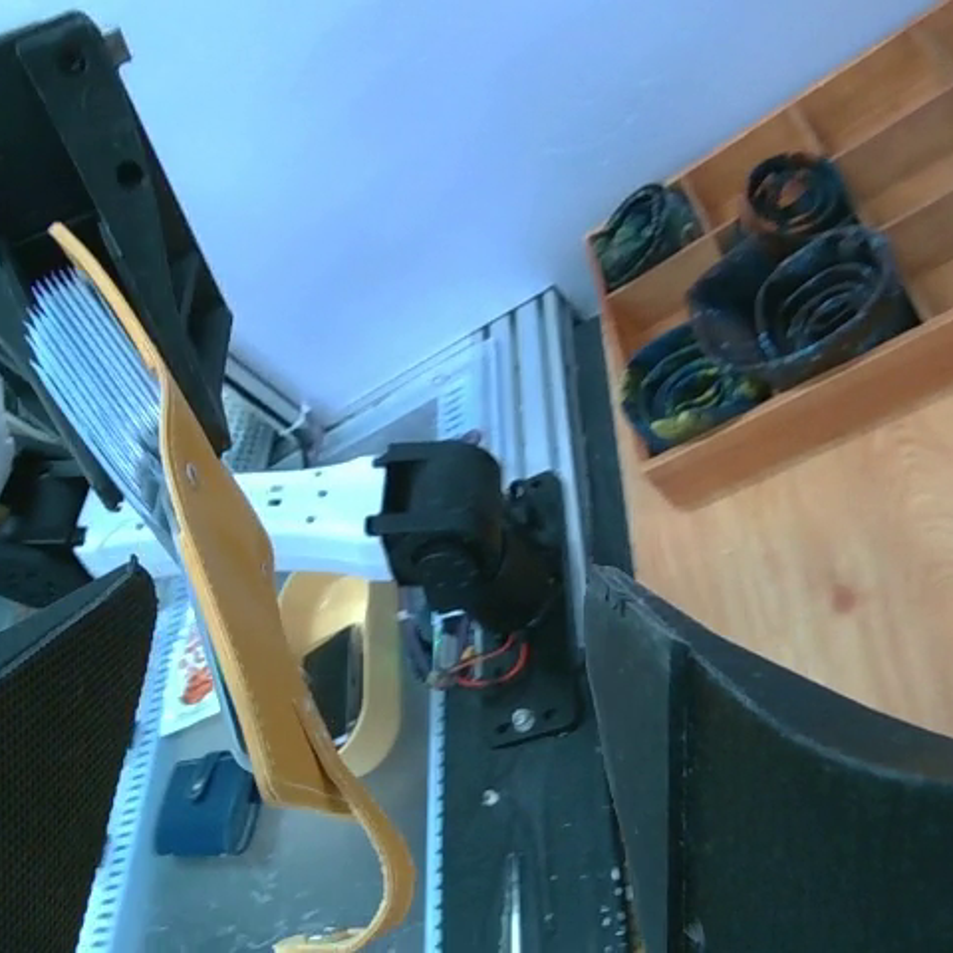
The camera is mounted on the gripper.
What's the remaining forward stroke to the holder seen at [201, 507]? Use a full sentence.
The approach depth from the fingertips to the holder seen at [201, 507] is about 3.5 centimetres.
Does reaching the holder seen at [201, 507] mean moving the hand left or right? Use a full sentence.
Aligning the TCP with the holder seen at [201, 507] requires a shift to the left.
